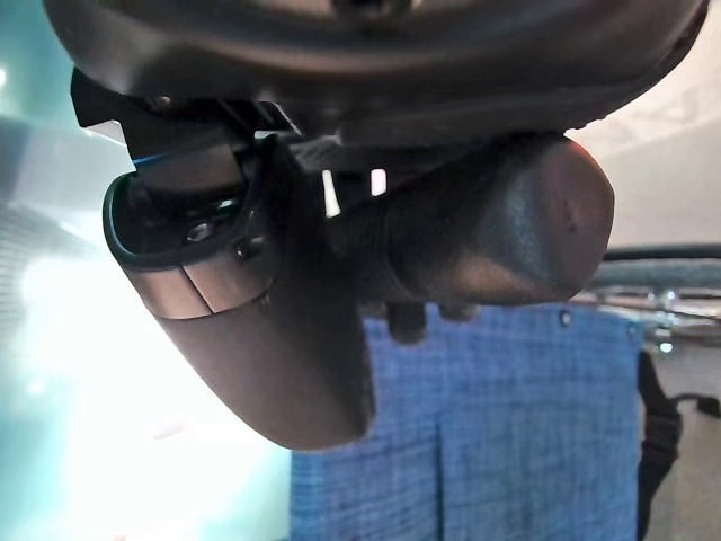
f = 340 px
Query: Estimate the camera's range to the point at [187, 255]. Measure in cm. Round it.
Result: Looks like 5 centimeters.
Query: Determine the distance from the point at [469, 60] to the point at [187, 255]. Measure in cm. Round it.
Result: It's about 5 centimeters.
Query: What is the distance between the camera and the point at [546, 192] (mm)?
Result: It's about 61 millimeters away.
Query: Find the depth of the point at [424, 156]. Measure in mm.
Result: The depth is 77 millimeters.
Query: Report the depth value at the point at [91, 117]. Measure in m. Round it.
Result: Around 0.05 meters.
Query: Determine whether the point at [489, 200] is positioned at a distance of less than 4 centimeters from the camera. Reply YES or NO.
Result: NO
